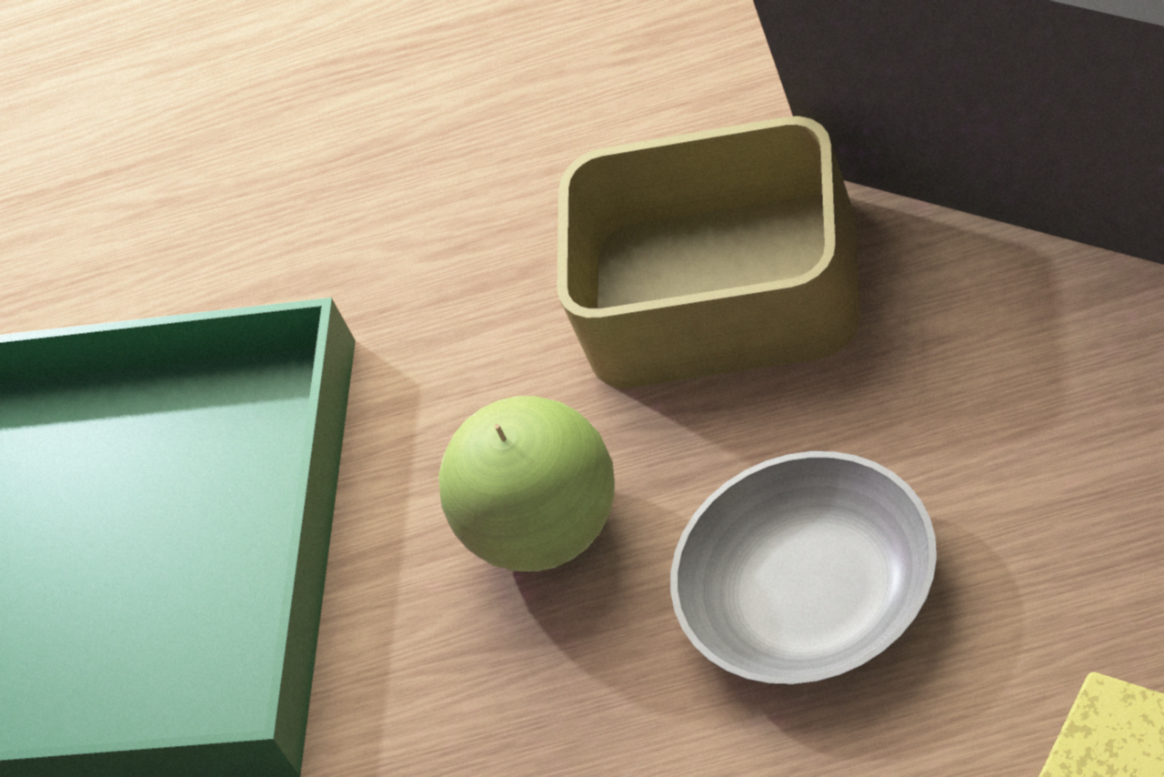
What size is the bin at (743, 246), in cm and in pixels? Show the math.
True size ~ 13.5 cm
Edges: (558, 275), (854, 230)
Apparent size = sqrt((854 - 558)**2 + (275 - 230)**2) = 299 px
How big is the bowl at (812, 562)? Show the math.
True size ~ 11.4 cm
Edges: (679, 623), (925, 512)
Apparent size = sqrt((925 - 679)**2 + (623 - 512)**2) = 270 px
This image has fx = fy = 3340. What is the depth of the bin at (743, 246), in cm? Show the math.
Depth = focal length * true size / apparent size = 3340 * 13.5 / 299 = 150.8 cm
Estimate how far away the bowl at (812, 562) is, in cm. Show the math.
Depth = focal length * true size / apparent size = 3340 * 11.4 / 270 = 141.0 cm
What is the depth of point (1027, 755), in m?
1.348
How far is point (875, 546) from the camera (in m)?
1.420
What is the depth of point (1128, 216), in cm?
145.0
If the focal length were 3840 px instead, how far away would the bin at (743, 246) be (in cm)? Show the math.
Depth = focal length * true size / apparent size = 3840 * 13.5 / 299 = 173.4 cm
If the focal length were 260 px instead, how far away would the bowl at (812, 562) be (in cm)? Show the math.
Depth = focal length * true size / apparent size = 260 * 11.4 / 270 = 11.0 cm
